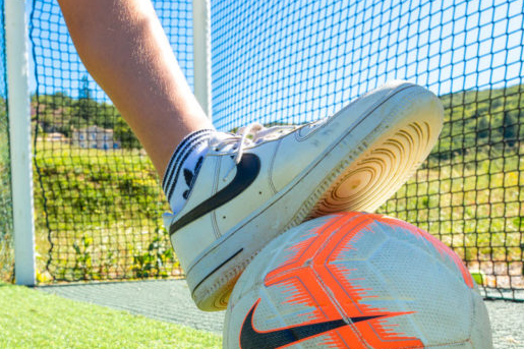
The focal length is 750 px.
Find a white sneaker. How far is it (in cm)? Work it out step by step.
Pixel: (297, 182)
Edges: (176, 250), (439, 101)
Apparent size = √((439 − 176)² + (250 − 101)²) = 302 px
Actual size ≈ 27.7 cm
Depth = focal length × actual size / apparent size = 750 × 27.7 / 302 = 68.8 cm
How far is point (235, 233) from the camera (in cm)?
69.1
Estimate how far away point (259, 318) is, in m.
0.596
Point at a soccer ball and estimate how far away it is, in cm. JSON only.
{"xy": [356, 343], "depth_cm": 55.1}
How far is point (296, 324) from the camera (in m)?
0.575
